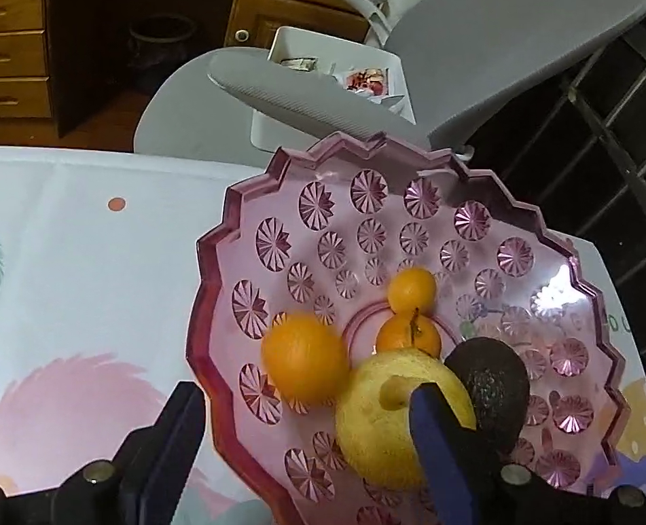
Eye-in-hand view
The actual distance between the pink bowl at column 237, row 246 and the spot at pixel column 138, row 13 is close to 143.5 cm.
The actual distance between the orange at column 305, row 359 and the spot at pixel column 334, row 41 is close to 74.0 cm.
The actual distance between the spot at pixel column 25, row 470 and the spot at pixel column 587, row 254 is close to 53.4 cm.
The actual distance between the spot at pixel column 128, row 505 and the spot at pixel column 617, row 62 is close to 80.2 cm.
The pink bowl at column 237, row 246 has a depth from the camera of 19.7 cm.
